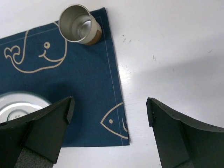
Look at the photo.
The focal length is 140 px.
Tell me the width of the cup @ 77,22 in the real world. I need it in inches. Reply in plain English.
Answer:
About 4 in across.
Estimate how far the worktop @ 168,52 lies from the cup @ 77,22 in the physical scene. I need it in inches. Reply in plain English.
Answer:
approx 9 in
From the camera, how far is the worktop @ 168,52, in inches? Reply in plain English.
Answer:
Looks like 13 in.
